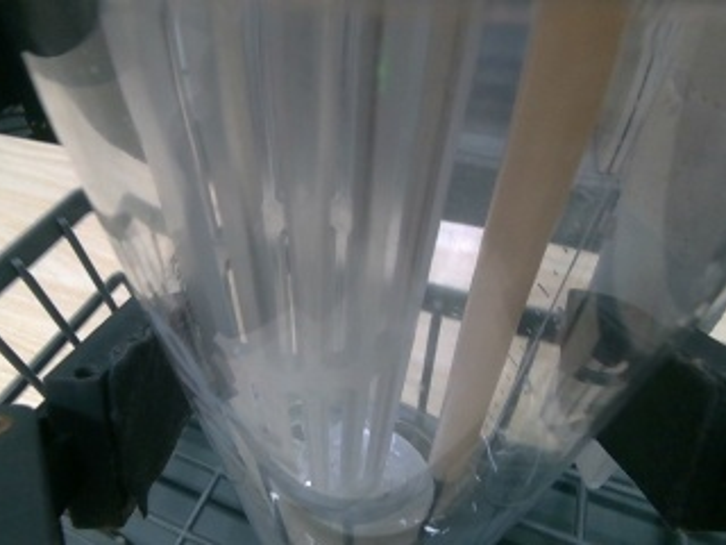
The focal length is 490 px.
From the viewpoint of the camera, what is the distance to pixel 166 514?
0.179m

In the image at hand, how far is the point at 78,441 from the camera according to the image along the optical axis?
63 millimetres

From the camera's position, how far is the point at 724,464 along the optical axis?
0.230ft

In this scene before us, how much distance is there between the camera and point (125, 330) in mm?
74

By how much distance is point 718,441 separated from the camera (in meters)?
0.069

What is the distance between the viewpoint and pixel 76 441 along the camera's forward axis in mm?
63

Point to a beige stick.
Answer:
(522, 228)

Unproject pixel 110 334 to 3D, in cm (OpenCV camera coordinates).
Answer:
(-3.8, 0.9, 7.2)

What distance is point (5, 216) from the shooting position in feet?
1.032

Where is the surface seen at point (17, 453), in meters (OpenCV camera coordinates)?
(-0.039, 0.020, 0.053)

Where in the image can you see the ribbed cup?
(309, 228)

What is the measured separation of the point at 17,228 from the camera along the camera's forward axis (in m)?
0.307
